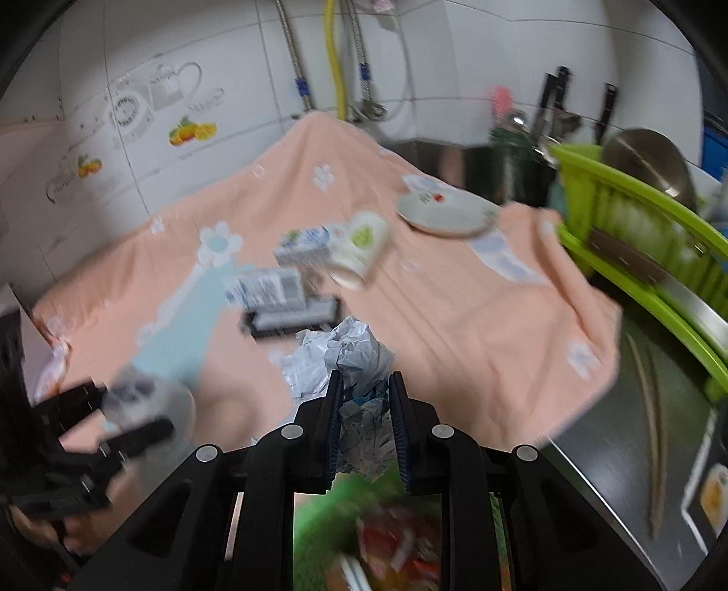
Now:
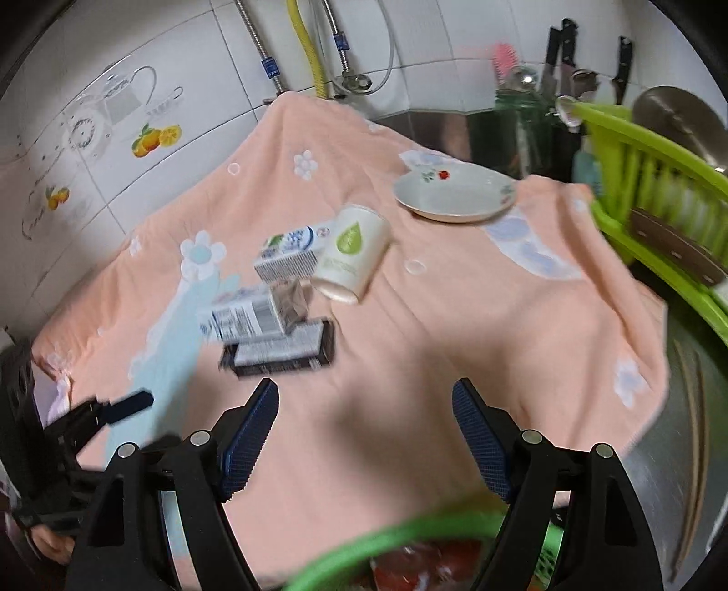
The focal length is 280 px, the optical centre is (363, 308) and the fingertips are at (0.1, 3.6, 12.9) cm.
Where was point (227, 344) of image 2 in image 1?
[248, 312]
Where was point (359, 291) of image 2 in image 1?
[366, 279]
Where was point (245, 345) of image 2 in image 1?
[265, 314]
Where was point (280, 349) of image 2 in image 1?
[298, 317]
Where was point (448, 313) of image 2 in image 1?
[437, 301]
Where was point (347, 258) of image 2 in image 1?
[360, 251]
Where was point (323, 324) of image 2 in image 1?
[336, 301]
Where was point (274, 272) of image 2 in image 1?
[291, 260]
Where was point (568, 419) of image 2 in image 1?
[529, 383]
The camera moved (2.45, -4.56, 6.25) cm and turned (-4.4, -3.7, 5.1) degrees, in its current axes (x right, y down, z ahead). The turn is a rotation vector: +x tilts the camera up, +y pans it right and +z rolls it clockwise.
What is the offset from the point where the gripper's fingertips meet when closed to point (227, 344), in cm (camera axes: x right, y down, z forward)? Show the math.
Match in image 1: (248, 312)
Lens distortion: too large to triangulate
Depth by eye ≈ 27.7 cm
Right of the camera ≈ -14.7 cm
Down from the camera ≈ 3.9 cm
From the fingertips = (right, down, depth) − fingertips = (-14.7, 3.9, 27.7) − (0.1, 3.6, 12.9) = (-14.8, 0.3, 14.8) cm
Between the fingers? no
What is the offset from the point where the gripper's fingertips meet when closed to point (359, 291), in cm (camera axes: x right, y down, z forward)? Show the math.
Match in image 1: (366, 279)
Lens distortion: small
With the camera's turn undone = (366, 279) rotated by (4.4, 3.7, -5.1) degrees = (381, 256)
Shift in y = 256 − 291 = -35 px
Pixels from centre = 256 − 308 = -52 px
Depth = (focal length × move down − pixels from centre × move ahead) / shift = (280 × (-4.56) − (-52) × 6.25) / (-35) = (-1276.8 − (-325)) / (-35) = -951.8 / (-35) = 27.2 cm
Right of the camera = (x − centre x) × depth / focal length = (359 − 363) × 27.2 / 280 = -0.4 cm
Down from the camera = (y − centre y) × depth / focal length = (291 − 308) × 27.2 / 280 = -1.7 cm
From the fingertips = (right, down, depth) − fingertips = (-0.4, -1.7, 27.2) − (0.1, 3.6, 12.9) = (-0.5, -5.3, 14.3) cm
Between the fingers? no
